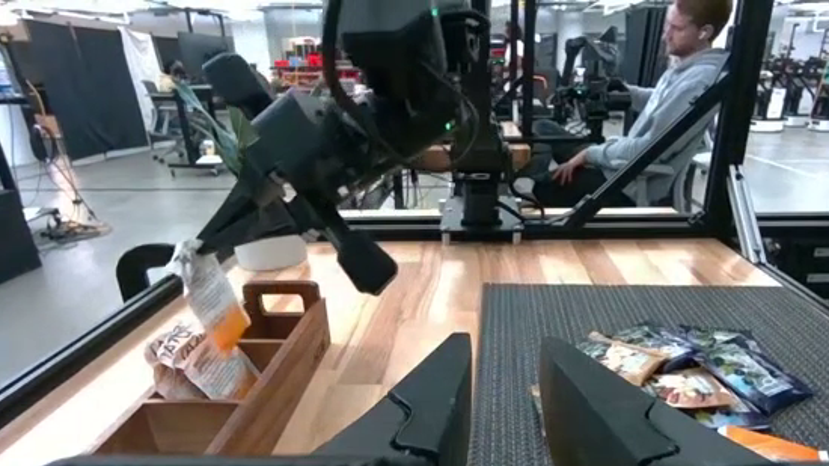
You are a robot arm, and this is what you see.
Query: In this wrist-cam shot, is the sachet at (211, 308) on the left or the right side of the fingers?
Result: left
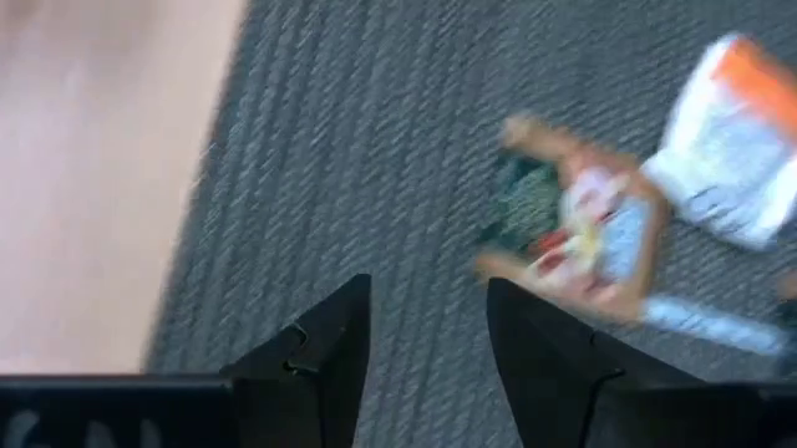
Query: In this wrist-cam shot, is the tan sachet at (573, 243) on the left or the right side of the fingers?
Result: right
